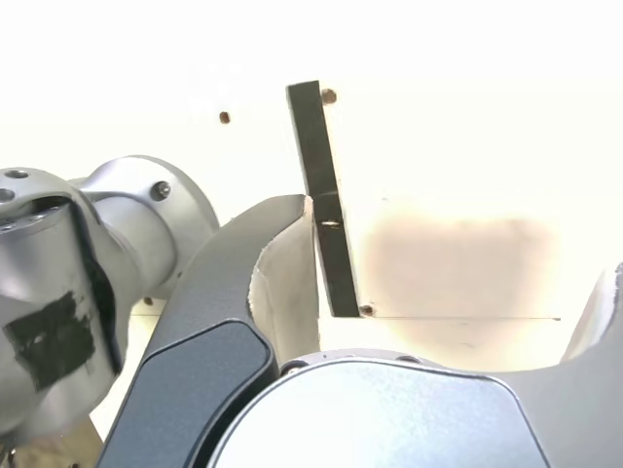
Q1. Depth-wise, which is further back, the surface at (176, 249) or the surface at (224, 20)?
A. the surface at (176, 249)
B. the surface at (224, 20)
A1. A

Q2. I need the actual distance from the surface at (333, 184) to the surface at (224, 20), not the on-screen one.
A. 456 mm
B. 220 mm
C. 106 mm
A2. C

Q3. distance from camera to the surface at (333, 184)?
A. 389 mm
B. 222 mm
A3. B

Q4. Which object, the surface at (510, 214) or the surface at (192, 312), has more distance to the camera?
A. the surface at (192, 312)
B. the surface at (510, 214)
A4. B

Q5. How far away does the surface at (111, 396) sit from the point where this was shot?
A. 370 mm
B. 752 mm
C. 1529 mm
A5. A

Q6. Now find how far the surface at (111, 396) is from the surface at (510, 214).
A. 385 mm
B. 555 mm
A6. A

